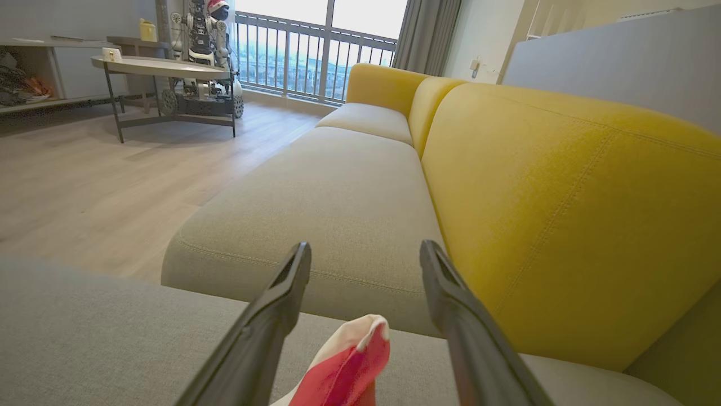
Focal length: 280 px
<question>depth of pixel x=580, y=301
Round it.</question>
<answer>About 36 centimetres</answer>
<question>depth of pixel x=98, y=353
Round it.</question>
<answer>About 27 centimetres</answer>
<question>depth of pixel x=579, y=278
Round it.</question>
<answer>About 35 centimetres</answer>
<question>depth of pixel x=118, y=163
Round it.</question>
<answer>About 138 centimetres</answer>
<question>depth of pixel x=385, y=96
Round it.</question>
<answer>About 217 centimetres</answer>
